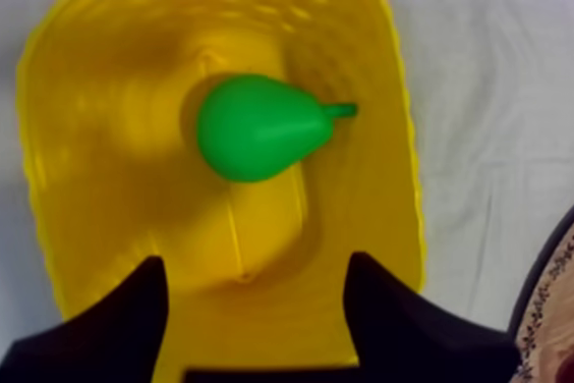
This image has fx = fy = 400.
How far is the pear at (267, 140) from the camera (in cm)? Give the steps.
Real size ≈ 6.4 cm
Opposite edges: (254, 182), (286, 82)
Apparent size = sqrt((286 - 254)^2 + (182 - 82)^2) = 105 px
Depth = focal length * real size / apparent size = 400 * 6.4 / 105 = 24.4 cm
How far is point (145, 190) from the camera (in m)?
0.276
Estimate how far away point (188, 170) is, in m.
0.282
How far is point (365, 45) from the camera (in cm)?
19.2
